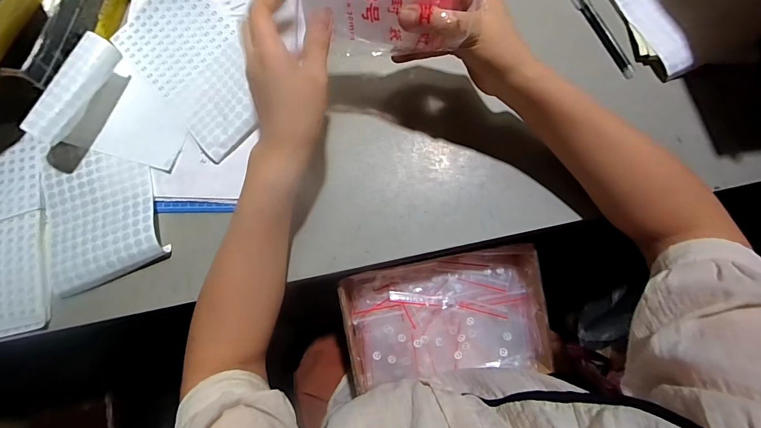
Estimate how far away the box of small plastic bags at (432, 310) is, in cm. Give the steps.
Endpoints: (345, 336), (545, 303)
Real size ≈ 25.7 cm
Size in the image = sqrt((545 - 345)^2 + (336 - 303)^2) = 203 px
Focal length ≈ 360 px
Depth = focal length * real size / size in the image = 360 * 25.7 / 203 = 45.6 cm
